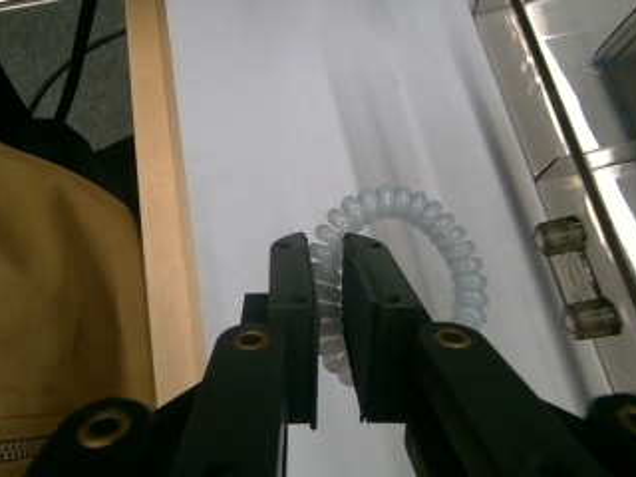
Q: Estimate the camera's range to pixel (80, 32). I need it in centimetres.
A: about 36.5 cm
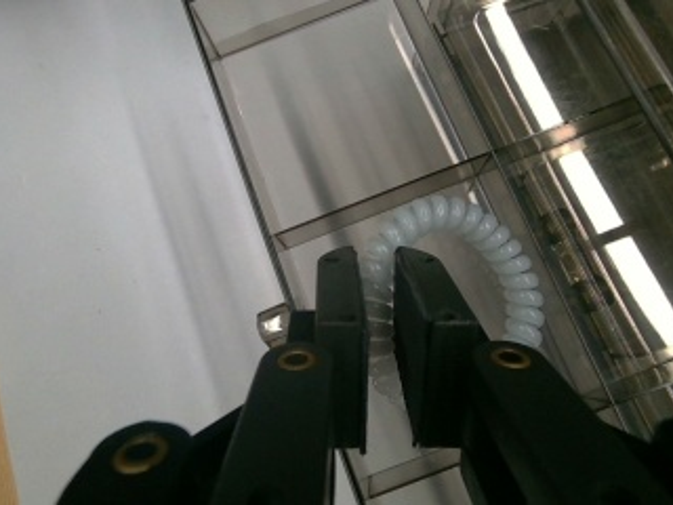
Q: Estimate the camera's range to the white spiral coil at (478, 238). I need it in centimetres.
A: about 12.9 cm
